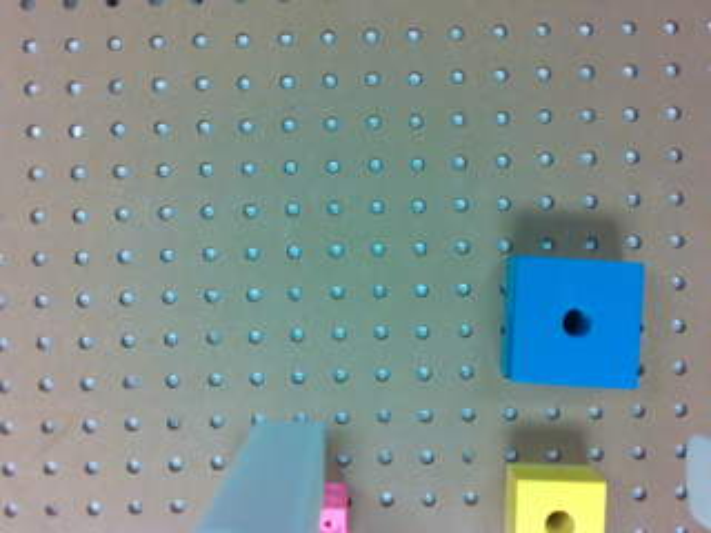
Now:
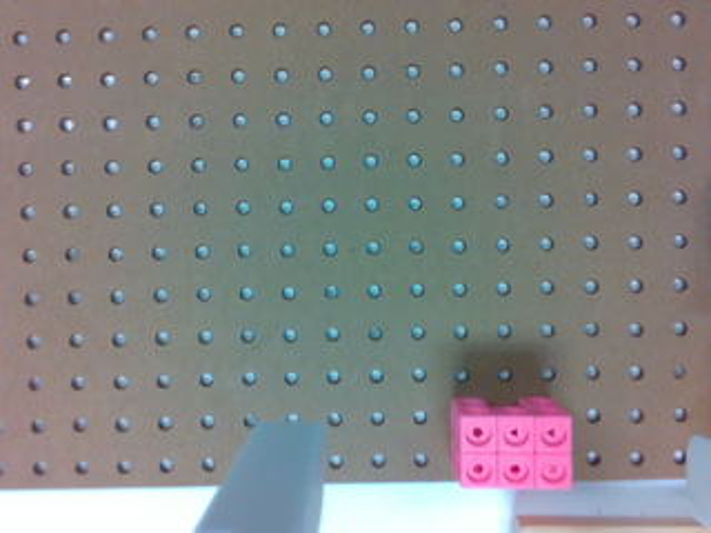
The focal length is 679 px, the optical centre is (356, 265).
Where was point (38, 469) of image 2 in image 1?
out of view
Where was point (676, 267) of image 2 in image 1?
[462, 355]
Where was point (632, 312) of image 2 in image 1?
[420, 398]
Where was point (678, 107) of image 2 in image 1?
[462, 203]
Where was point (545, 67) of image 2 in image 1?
[335, 166]
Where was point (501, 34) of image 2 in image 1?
[292, 134]
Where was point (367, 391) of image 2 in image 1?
[167, 479]
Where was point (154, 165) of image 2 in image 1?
out of view
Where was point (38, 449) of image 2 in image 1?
out of view
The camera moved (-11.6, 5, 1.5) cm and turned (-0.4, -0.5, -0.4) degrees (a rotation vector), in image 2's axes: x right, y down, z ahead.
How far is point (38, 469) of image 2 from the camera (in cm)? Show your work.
Match in image 1: out of view, so can't triangulate
Depth ≈ 39.4 cm
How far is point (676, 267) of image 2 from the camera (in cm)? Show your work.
Match in image 1: (462, 355)
Lens distortion: small
Corrected for the turn = (462, 355) rotated by (0.4, 0.5, 0.4) degrees = (467, 351)
Parallax in x = 467 - 676 = -209 px
Pixels from centre = 467 - 356 = 111 px
Depth = (focal length * move right - pixels from centre * move ahead) / parallax = (679 * (-11.6) - 111 * 1.5) / (-209) = (-7876.4 - 166.5) / (-209) = -8042.9 / (-209) = 38.5 cm
